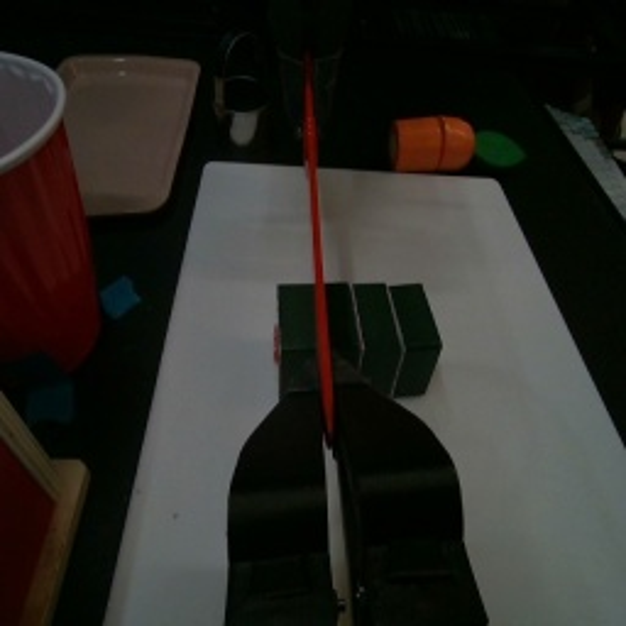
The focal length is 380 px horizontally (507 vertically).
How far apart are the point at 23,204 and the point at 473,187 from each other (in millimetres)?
322

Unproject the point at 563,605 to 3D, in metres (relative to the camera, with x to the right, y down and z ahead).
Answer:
(0.111, 0.096, 0.167)

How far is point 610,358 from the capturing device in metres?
0.241

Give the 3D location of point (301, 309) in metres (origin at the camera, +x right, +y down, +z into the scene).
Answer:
(-0.006, -0.004, 0.188)

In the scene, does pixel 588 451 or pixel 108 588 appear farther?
pixel 588 451

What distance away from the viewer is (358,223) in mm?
296

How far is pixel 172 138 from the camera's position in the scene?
346mm

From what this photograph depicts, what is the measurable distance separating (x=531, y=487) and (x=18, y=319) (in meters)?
0.262

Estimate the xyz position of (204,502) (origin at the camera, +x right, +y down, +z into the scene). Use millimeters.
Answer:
(-52, 66, 179)

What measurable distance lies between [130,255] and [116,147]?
0.117 m

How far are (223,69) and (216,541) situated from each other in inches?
11.42

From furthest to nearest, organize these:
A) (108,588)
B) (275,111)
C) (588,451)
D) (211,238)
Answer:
(275,111), (211,238), (588,451), (108,588)

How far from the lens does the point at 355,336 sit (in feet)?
0.632

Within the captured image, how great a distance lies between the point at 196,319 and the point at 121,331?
4.5 centimetres

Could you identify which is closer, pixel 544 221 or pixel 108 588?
pixel 108 588

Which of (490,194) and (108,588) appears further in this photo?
(490,194)

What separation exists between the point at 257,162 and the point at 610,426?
0.956 feet

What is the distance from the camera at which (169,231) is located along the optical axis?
0.279 metres

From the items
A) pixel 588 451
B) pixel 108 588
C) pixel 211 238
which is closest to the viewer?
pixel 108 588

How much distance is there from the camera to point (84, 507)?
0.575 feet

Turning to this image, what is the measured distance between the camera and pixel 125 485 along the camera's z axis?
18.2 centimetres

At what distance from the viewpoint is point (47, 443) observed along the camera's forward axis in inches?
7.49

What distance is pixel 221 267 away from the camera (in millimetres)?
261
